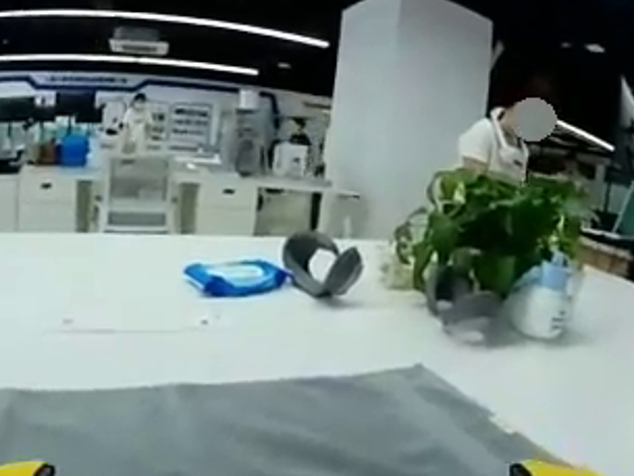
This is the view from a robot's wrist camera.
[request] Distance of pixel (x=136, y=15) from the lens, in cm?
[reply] roughly 447.2 centimetres
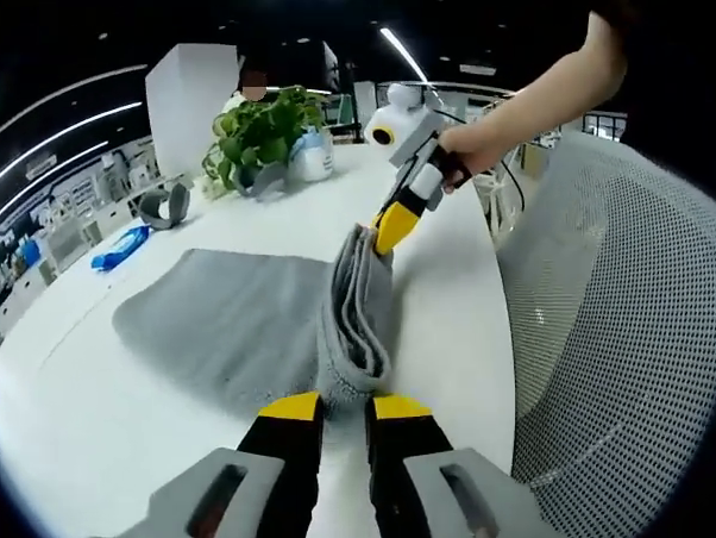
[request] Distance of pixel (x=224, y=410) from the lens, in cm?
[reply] roughly 13.7 centimetres
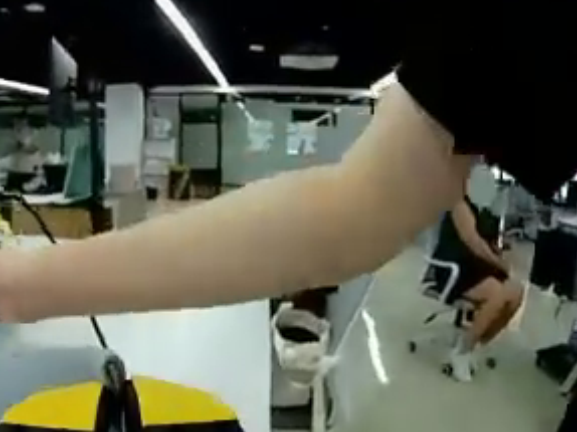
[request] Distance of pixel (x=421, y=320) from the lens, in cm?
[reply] roughly 319.8 centimetres
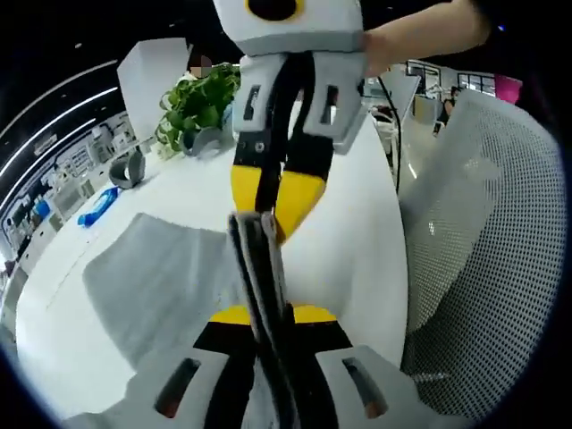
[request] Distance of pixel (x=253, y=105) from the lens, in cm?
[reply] roughly 10.1 centimetres
